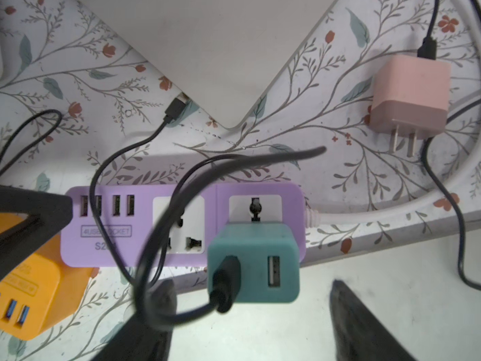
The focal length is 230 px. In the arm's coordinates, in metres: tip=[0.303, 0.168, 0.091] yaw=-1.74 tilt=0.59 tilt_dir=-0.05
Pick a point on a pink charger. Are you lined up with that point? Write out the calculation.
Pink charger: at (410, 94)
Spot straight below the gripper: (254, 293)
Gap right in the picture ~ 0.099 m
Gap up in the picture ~ 0.102 m
Picture right, in the arm's axes = (cos(yaw), sin(yaw)) = (cos(-1.74), sin(-1.74)) = (-0.168, -0.986)
Picture up, in the arm's axes = (-sin(yaw), cos(yaw)) = (0.986, -0.168)
Move = gap right * picture right + gap up * picture up = 0.099 * (-0.168, -0.986) + 0.102 * (0.986, -0.168) = (0.084, -0.115) m
Goal = tip + move = (0.303, 0.168) + (0.084, -0.115) = (0.387, 0.053) m
Length of the move = sqrt(0.084**2 + (-0.115)**2) = 0.142 m
Lined up (within 0.02 m)? 0.142 >= 0.02, so no
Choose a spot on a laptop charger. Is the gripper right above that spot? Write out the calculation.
Laptop charger: at (255, 261)
Spot straight below the gripper: (254, 293)
Gap right in the picture ~ 0.000 m
Gap up in the picture ~ 0.012 m
Picture right, in the arm's axes = (cos(yaw), sin(yaw)) = (cos(-1.74), sin(-1.74)) = (-0.168, -0.986)
Picture up, in the arm's axes = (-sin(yaw), cos(yaw)) = (0.986, -0.168)
Move = gap right * picture right + gap up * picture up = 0.000 * (-0.168, -0.986) + 0.012 * (0.986, -0.168) = (0.012, -0.002) m
Goal = tip + move = (0.303, 0.168) + (0.012, -0.002) = (0.315, 0.166) m
Length of the move = sqrt(0.012**2 + (-0.002)**2) = 0.012 m
Lined up (within 0.02 m)? 0.012 < 0.02, so yes
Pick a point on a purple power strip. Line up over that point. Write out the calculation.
Purple power strip: at (84, 251)
Spot straight below the gripper: (254, 293)
Gap right in the picture ~ -0.114 m
Gap up in the picture ~ 0.004 m
Picture right, in the arm's axes = (cos(yaw), sin(yaw)) = (cos(-1.74), sin(-1.74)) = (-0.168, -0.986)
Picture up, in the arm's axes = (-sin(yaw), cos(yaw)) = (0.986, -0.168)
Move = gap right * picture right + gap up * picture up = -0.114 * (-0.168, -0.986) + 0.004 * (0.986, -0.168) = (0.023, 0.112) m
Goal = tip + move = (0.303, 0.168) + (0.023, 0.112) = (0.326, 0.280) m
Length of the move = sqrt(0.023**2 + 0.112**2) = 0.114 m
Lined up before moving (within 0.02 m)? 0.114 >= 0.02, so no
